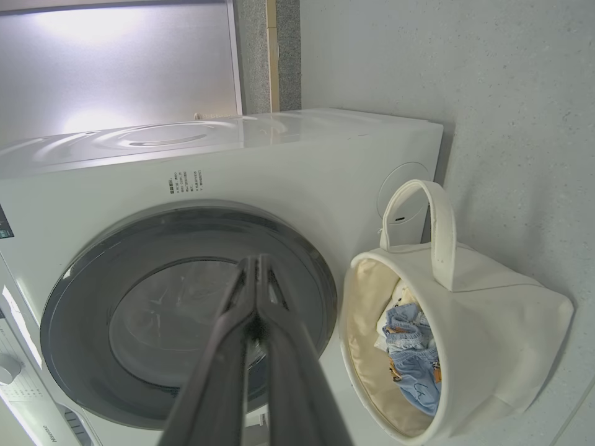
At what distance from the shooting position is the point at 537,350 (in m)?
0.42

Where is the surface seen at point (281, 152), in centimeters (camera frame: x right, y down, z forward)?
(-2.5, -10.2, 43.9)

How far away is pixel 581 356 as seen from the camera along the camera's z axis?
421 millimetres

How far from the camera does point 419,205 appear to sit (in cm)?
58.0

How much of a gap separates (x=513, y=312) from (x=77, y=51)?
1.42m

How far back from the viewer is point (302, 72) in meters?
1.07

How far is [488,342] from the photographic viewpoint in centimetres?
39.3

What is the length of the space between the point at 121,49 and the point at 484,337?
1356 mm

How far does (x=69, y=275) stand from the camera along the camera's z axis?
1.198 ft

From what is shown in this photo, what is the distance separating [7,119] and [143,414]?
3.812ft

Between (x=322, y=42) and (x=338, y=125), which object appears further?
(x=322, y=42)

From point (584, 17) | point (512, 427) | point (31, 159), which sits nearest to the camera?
point (584, 17)

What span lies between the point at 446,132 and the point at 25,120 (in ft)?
4.46

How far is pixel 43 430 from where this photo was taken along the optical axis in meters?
0.53

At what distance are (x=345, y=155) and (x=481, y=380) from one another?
1.130 ft

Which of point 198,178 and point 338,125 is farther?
point 338,125

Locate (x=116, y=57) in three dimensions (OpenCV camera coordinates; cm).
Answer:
(-67.6, -62.5, 105.7)

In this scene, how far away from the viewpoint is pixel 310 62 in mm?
1012

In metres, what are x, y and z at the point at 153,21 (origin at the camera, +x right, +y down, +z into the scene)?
(-0.538, -0.758, 1.072)

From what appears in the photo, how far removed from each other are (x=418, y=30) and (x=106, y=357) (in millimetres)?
816

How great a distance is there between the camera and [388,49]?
67.4 centimetres

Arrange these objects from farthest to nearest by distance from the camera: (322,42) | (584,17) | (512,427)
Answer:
(322,42)
(512,427)
(584,17)
